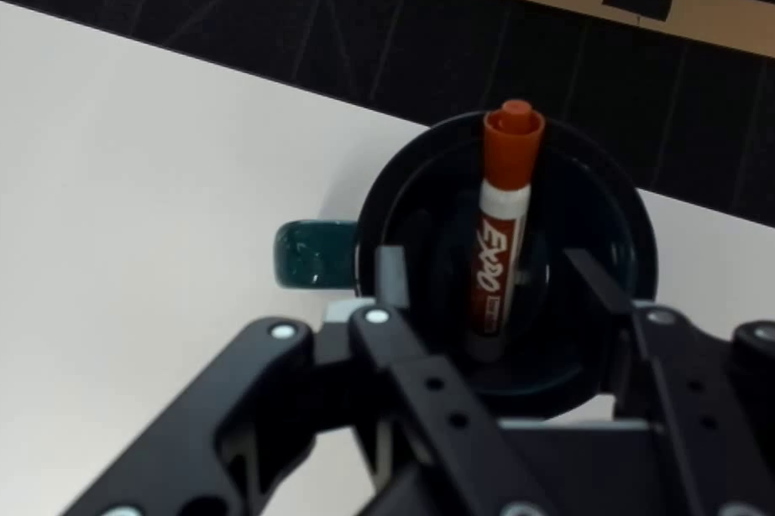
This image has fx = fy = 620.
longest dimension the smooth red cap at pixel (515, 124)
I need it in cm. 3.0 cm
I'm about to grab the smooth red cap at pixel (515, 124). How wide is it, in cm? 1.7 cm
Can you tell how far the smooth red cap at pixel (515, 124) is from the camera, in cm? 19.6 cm
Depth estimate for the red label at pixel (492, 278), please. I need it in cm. 23.2 cm
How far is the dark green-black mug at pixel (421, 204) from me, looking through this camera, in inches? 8.9 in
